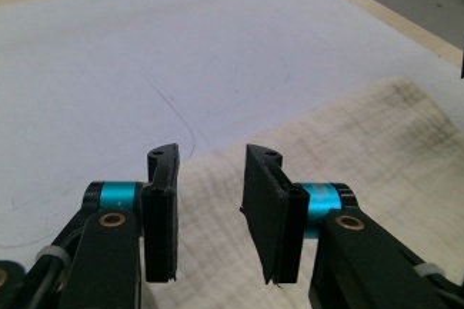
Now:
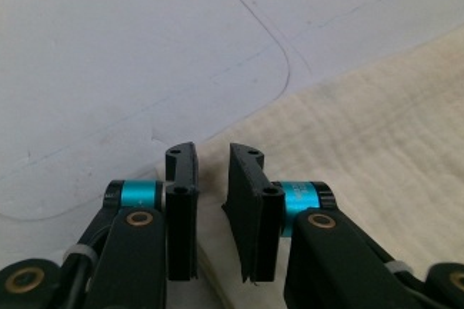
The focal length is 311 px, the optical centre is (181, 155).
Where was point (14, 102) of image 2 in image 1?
[3, 168]
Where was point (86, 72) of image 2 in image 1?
[54, 147]
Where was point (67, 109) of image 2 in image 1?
[41, 172]
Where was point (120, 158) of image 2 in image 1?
[77, 203]
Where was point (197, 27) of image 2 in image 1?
[133, 116]
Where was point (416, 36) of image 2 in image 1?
[278, 120]
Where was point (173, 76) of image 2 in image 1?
[115, 149]
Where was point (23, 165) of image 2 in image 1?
[8, 210]
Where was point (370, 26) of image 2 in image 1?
[249, 114]
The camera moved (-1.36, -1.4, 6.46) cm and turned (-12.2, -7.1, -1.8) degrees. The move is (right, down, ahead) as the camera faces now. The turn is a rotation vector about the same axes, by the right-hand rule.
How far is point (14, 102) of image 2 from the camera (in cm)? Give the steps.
Same point in image 1: (3, 168)
Lens distortion: small
With the camera's turn undone = (3, 168) rotated by (12.2, 7.1, 1.8) degrees = (50, 98)
Parallax in x = 50 - 14 = 36 px
Pixels from centre = 50 - 181 = -131 px
Depth = (focal length * move right - pixels from centre * move ahead) / parallax = (311 * (-1.36) - (-131) * 6.46) / 36 = (-422.96 - (-846.26)) / 36 = 423.3 / 36 = 11.8 cm
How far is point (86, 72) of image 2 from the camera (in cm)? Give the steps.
Same point in image 1: (54, 147)
Lens distortion: small
With the camera's turn undone = (54, 147) rotated by (12.2, 7.1, 1.8) degrees = (95, 78)
Parallax in x = 95 - 86 = 9 px, too small to triangulate
Depth: about 13.4 cm
